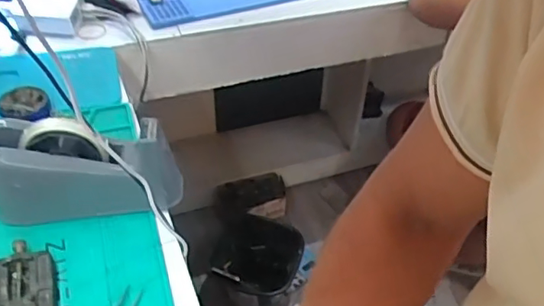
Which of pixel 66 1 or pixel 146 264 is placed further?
pixel 66 1

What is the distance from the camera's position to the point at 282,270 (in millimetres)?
1393

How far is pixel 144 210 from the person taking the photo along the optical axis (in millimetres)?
677

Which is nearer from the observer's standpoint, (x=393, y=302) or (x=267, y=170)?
(x=393, y=302)

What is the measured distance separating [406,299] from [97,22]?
76.6 cm

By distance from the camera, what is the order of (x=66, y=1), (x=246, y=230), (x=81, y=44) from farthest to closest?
(x=246, y=230)
(x=66, y=1)
(x=81, y=44)

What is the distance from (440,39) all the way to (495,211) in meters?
0.979

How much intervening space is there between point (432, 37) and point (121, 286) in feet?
2.693

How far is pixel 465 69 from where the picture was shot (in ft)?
0.971

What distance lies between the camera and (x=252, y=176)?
5.466ft

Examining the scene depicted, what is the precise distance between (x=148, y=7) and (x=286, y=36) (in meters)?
0.242

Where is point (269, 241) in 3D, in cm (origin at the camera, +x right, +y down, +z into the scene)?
(-0.6, 22.5, 140.6)

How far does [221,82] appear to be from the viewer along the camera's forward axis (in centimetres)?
104.2

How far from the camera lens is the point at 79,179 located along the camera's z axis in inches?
25.33

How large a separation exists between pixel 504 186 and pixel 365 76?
1482 millimetres

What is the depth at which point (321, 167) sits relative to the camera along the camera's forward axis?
5.639 ft

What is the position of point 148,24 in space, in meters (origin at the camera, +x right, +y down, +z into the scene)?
(-0.205, -0.216, 0.987)

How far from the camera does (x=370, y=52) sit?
1.115 m

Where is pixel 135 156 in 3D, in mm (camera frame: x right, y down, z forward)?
(-158, 5, 670)

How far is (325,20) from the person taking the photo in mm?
1047

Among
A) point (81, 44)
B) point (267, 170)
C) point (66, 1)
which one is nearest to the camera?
point (81, 44)

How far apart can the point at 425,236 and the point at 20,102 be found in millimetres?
634

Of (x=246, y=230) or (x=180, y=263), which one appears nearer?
(x=180, y=263)
